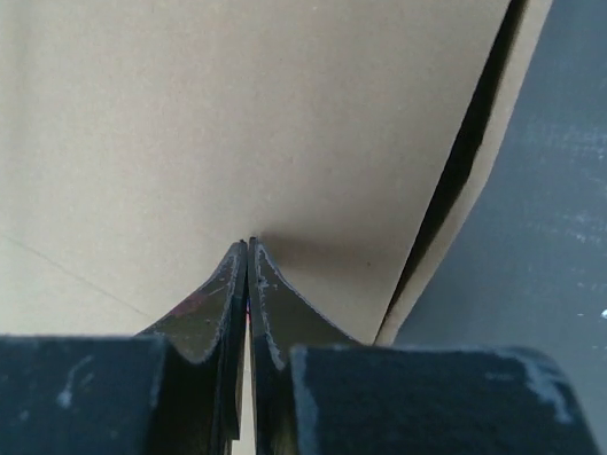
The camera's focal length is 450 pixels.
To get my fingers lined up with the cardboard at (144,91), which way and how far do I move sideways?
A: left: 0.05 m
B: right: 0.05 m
A
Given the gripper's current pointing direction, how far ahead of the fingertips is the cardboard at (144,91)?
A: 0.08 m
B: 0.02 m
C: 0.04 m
A
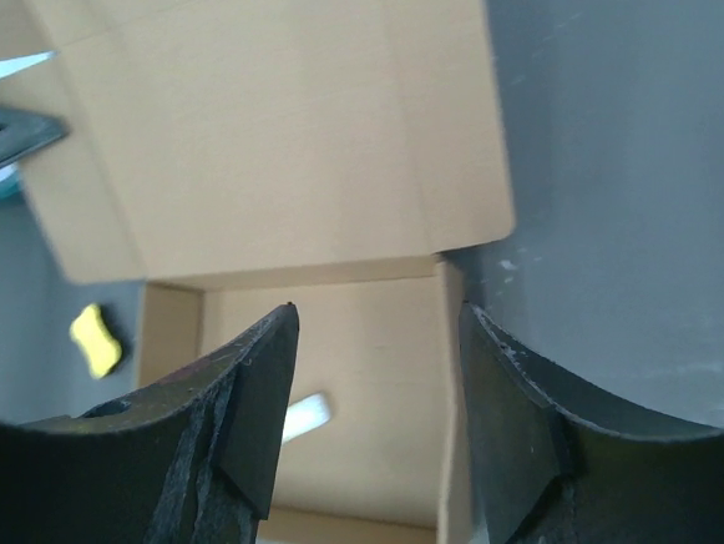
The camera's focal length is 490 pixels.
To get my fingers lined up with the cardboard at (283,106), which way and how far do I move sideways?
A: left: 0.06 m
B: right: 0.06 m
A
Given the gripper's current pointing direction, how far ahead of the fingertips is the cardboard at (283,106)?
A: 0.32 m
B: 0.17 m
B
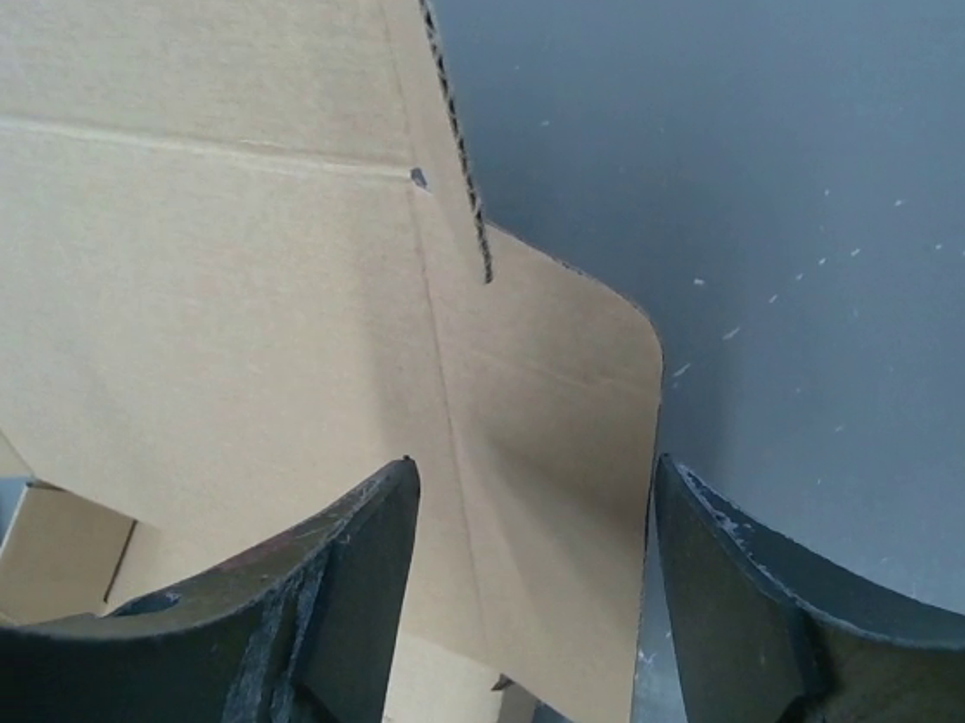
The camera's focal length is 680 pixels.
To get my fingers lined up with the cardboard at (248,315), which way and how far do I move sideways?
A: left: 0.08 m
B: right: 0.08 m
A
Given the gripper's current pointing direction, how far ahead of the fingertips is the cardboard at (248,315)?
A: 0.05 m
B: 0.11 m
A
